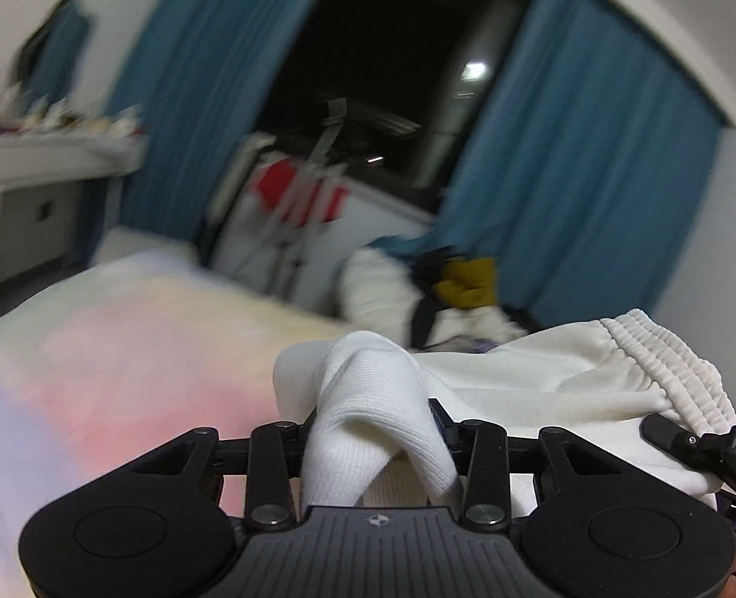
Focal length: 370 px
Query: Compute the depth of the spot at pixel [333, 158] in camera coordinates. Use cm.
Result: 130.5 cm
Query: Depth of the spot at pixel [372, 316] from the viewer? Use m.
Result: 1.142 m
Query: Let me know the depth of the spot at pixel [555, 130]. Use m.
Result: 1.404 m
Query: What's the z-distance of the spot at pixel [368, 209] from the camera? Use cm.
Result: 164.4 cm
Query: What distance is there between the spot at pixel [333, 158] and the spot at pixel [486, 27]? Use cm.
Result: 111.6 cm
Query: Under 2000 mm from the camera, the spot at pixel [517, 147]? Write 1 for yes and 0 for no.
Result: 1
